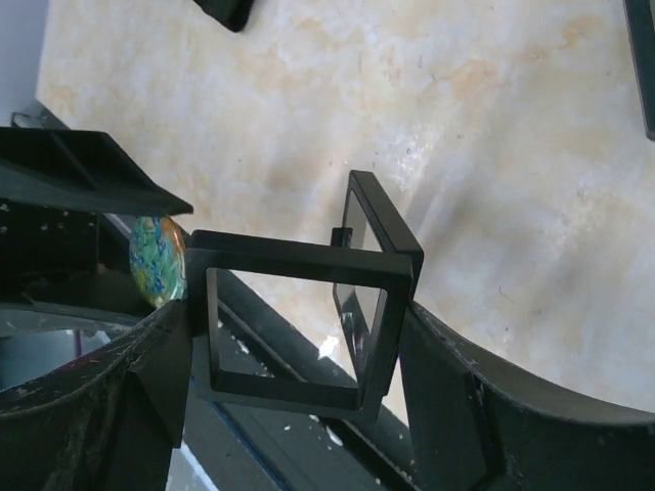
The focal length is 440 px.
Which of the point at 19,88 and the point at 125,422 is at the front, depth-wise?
the point at 125,422
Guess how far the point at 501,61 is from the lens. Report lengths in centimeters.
21.2 cm
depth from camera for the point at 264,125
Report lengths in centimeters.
30.8 cm
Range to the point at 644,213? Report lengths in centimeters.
18.1 cm
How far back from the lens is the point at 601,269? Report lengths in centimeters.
19.0 cm
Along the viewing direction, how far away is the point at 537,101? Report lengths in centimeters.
20.3 cm
